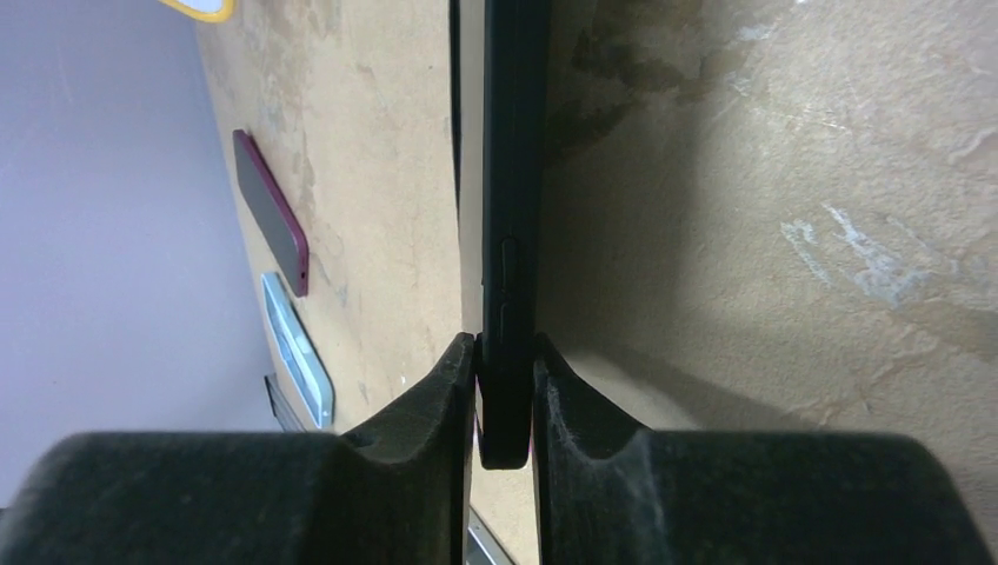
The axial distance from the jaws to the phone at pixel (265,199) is 0.232 metres.
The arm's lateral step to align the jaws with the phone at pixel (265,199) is 0.195 metres left.
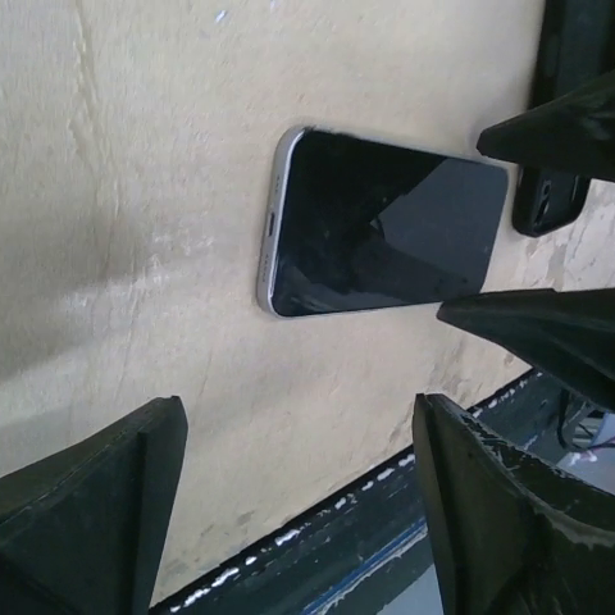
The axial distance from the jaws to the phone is 0.105 metres.
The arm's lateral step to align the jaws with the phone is 0.030 metres right.
